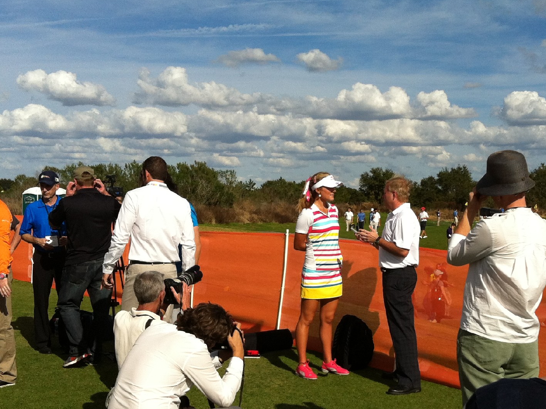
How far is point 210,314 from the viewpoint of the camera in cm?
412

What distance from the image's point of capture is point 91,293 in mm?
7214

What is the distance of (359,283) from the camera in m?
7.59

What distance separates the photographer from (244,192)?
56104 mm

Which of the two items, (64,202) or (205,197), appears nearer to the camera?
(64,202)

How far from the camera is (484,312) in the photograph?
11.2 feet

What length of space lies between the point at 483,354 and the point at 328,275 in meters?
3.07

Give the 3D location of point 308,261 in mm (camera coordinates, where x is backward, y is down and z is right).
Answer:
(-6452, 589, 366)

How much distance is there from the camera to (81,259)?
23.0 feet

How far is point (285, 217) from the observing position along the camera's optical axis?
180ft

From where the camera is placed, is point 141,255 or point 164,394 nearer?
point 164,394

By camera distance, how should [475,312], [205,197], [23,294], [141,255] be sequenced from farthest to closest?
1. [205,197]
2. [23,294]
3. [141,255]
4. [475,312]

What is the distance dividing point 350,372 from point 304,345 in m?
0.72

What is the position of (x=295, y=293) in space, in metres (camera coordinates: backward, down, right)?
(-8.52, 1.23, 0.31)

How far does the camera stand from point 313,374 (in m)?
6.56

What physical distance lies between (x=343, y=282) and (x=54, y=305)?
5.55 meters

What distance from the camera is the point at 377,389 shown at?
244 inches

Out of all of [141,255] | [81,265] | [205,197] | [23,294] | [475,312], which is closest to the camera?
[475,312]

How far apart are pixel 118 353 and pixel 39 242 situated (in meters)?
3.16

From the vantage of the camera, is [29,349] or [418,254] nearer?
[418,254]

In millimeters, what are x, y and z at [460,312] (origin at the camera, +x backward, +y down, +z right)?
(-6990, 1240, 2164)

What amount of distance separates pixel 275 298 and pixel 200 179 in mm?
43746

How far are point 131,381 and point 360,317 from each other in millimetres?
4095
